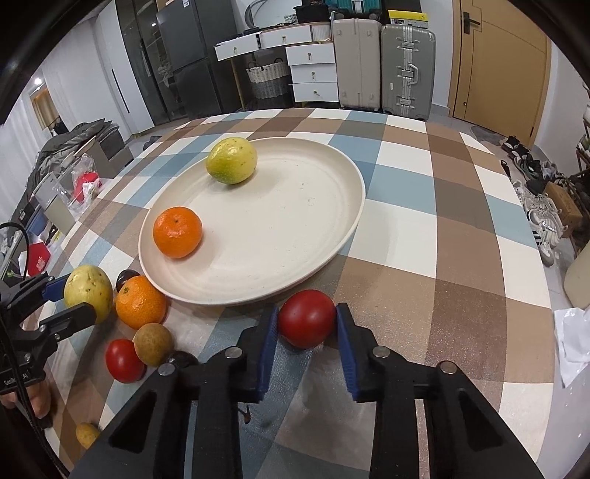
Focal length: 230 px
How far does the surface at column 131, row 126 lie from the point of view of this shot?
2077 millimeters from the camera.
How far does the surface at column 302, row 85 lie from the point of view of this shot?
1297 millimeters from the camera.
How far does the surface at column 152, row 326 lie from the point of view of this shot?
113 millimeters from the camera.
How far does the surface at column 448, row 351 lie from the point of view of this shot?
108 millimeters from the camera.
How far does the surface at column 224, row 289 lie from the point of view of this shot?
147 millimeters from the camera.
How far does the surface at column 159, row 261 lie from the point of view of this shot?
158 millimeters from the camera.
